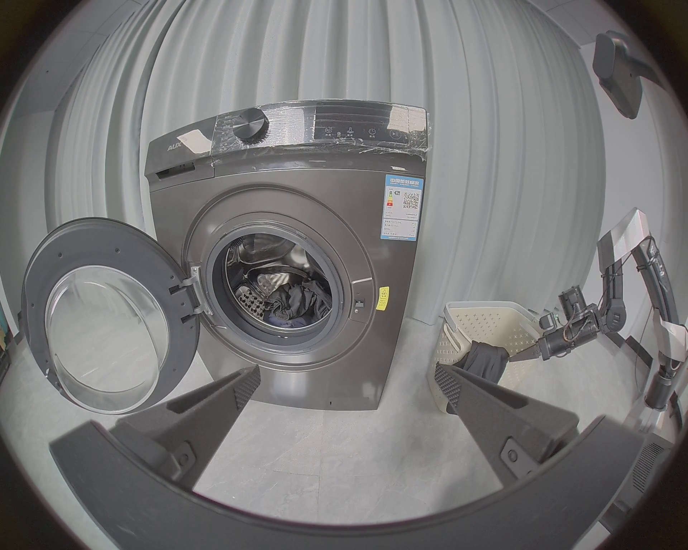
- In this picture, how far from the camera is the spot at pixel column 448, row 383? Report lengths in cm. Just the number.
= 8.2
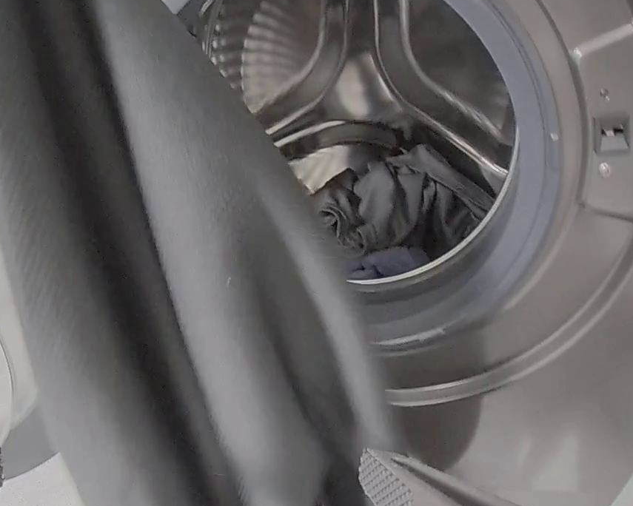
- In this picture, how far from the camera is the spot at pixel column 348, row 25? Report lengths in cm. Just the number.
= 45.4
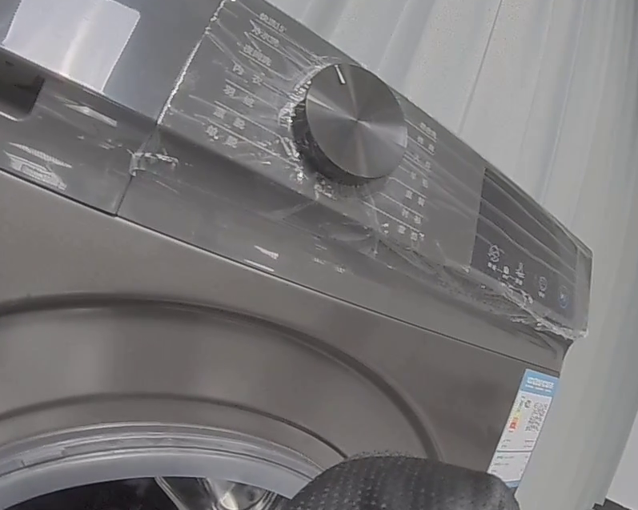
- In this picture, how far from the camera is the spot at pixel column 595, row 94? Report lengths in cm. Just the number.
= 121.3
